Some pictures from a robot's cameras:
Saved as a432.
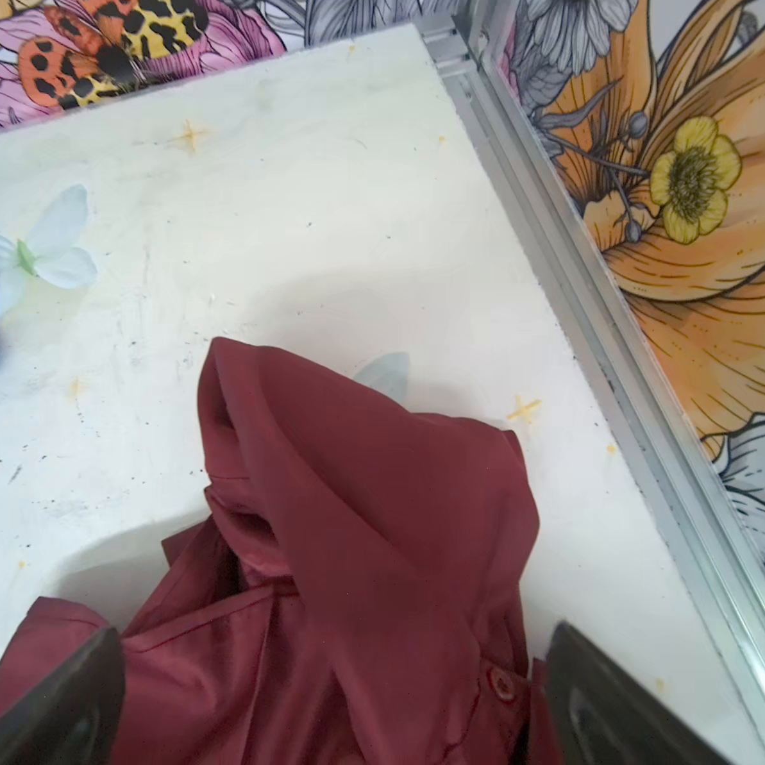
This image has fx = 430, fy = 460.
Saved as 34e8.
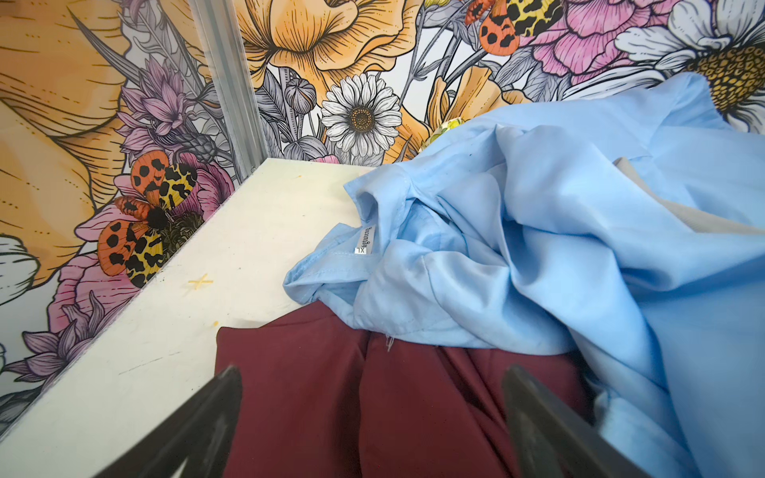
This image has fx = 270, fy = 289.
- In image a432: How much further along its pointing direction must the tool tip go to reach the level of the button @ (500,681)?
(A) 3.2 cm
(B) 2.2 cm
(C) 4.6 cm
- (C)
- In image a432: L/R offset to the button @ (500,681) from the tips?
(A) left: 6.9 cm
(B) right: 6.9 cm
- (B)
